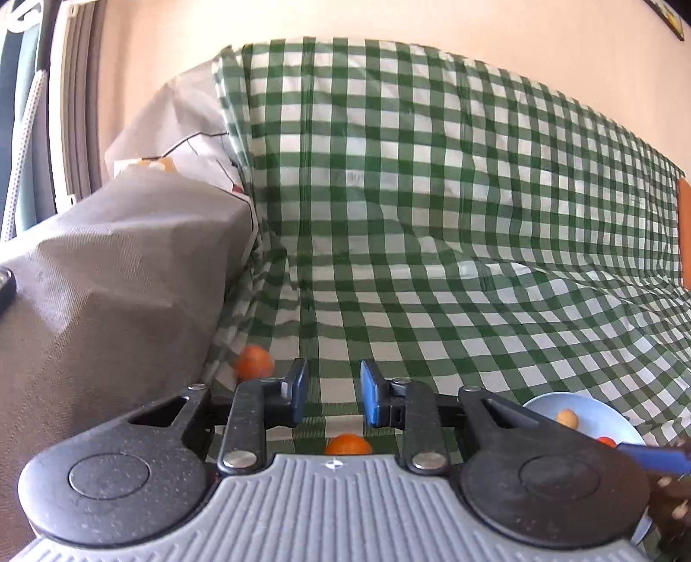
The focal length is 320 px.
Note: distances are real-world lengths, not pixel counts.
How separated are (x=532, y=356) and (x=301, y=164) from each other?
453mm

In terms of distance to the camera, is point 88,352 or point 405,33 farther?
point 405,33

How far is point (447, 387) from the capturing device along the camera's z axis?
31.3 centimetres

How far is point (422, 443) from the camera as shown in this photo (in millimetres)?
67

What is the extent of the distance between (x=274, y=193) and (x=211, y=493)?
0.501 metres

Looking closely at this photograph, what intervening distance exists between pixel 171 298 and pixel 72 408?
4.66 inches

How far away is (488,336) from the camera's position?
1.282 ft

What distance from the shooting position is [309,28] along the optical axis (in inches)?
20.65

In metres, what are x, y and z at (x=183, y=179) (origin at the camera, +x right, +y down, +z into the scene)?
(-0.181, -0.128, 0.333)

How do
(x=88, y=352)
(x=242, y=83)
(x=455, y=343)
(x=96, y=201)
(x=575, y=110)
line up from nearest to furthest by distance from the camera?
(x=88, y=352) < (x=96, y=201) < (x=455, y=343) < (x=242, y=83) < (x=575, y=110)

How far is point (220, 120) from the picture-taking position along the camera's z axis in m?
0.465

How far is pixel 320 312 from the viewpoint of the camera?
40.4 cm

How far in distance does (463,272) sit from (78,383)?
523 mm

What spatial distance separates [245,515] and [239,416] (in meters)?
0.035

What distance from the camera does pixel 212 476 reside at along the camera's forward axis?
0.056 metres

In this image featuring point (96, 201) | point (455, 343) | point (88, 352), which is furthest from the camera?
point (455, 343)

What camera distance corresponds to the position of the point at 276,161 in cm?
49.6

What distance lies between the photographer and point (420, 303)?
0.450 metres

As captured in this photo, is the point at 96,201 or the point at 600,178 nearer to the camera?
the point at 96,201

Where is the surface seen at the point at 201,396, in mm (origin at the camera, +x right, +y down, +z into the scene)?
(-41, 33, 87)

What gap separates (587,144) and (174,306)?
87.2 centimetres

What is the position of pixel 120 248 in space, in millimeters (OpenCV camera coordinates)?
(-148, -27, 182)

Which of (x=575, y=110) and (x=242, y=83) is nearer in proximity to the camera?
(x=242, y=83)
